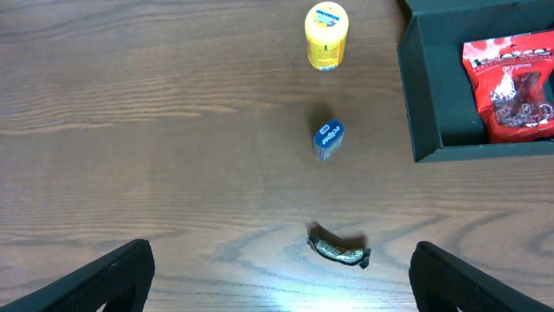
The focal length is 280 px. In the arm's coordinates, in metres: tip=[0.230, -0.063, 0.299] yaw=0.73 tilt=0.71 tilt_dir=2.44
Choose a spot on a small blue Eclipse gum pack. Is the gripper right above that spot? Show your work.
Small blue Eclipse gum pack: at (327, 138)
Spot straight below the gripper: (303, 233)
Gap right in the picture: about 0.033 m
Gap up in the picture: about 0.113 m
Picture right, in the arm's axes = (cos(yaw), sin(yaw)) = (cos(0.73), sin(0.73)) = (0.745, 0.667)
Picture up, in the arm's axes = (-sin(yaw), cos(yaw)) = (-0.667, 0.745)
Move = gap right * picture right + gap up * picture up = 0.033 * (0.745, 0.667) + 0.113 * (-0.667, 0.745) = (-0.051, 0.106) m
New position = tip + move = (0.230, -0.063) + (-0.051, 0.106) = (0.179, 0.043) m
Distance to move = sqrt((-0.051)^2 + 0.106^2) = 0.118 m
Lined up (within 0.02 m)? 0.118 >= 0.02, so no
